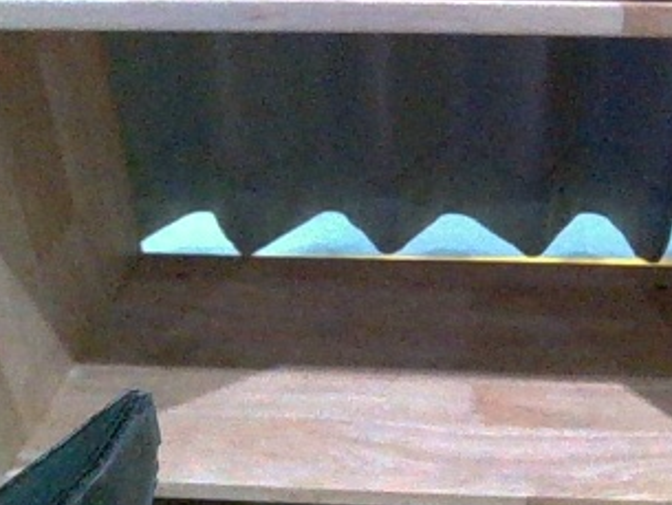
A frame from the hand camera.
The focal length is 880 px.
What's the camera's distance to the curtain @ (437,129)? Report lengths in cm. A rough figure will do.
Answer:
Looks like 80 cm.
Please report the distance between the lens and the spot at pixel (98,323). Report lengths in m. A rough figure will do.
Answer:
Roughly 0.81 m.
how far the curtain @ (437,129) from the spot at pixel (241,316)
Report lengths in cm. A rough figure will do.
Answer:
Close to 25 cm.
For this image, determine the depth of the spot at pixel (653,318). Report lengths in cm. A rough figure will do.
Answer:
The depth is 77 cm.
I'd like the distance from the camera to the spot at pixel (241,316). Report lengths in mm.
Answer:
Close to 826 mm.
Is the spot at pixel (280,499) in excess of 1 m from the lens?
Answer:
No
